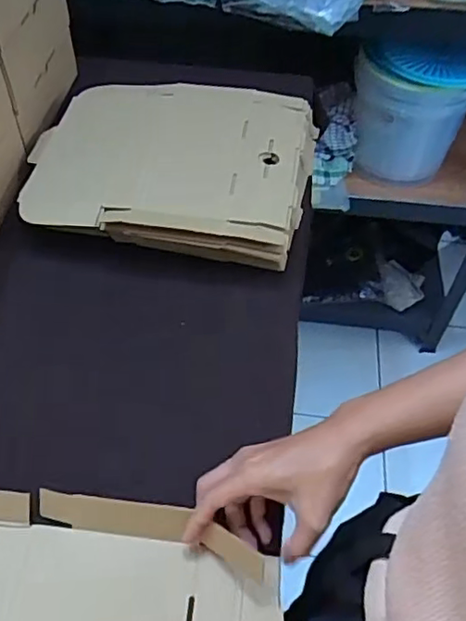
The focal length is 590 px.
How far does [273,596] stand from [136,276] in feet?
1.03

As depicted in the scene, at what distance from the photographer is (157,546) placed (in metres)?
0.45

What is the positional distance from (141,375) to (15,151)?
29.8cm

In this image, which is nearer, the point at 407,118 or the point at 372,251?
the point at 407,118

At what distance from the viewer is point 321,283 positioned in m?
1.44

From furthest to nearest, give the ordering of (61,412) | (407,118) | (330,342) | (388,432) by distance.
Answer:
(330,342) > (407,118) > (61,412) > (388,432)

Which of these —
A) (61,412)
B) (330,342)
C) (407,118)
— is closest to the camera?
(61,412)

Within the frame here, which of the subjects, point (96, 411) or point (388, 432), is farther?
point (96, 411)

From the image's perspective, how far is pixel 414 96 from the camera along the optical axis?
98.3 cm

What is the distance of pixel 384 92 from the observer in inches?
39.84

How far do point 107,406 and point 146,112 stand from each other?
37.1cm

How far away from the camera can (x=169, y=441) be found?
0.55 metres

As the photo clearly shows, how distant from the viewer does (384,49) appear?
0.92 m

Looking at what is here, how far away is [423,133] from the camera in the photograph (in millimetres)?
1042

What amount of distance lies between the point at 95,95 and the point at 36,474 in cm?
46.4

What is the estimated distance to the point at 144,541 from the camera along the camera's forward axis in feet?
1.49

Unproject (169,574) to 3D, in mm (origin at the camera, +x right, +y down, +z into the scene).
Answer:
(-47, 191, 441)

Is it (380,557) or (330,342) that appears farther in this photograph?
(330,342)

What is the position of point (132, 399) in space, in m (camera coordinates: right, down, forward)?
(-0.094, 0.083, 0.555)

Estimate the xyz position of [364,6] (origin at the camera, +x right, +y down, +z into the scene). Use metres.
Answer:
(0.188, -0.435, 0.846)

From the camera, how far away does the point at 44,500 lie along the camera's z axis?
1.485 ft

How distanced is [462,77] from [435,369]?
0.69m

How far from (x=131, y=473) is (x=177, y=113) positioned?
42.4cm
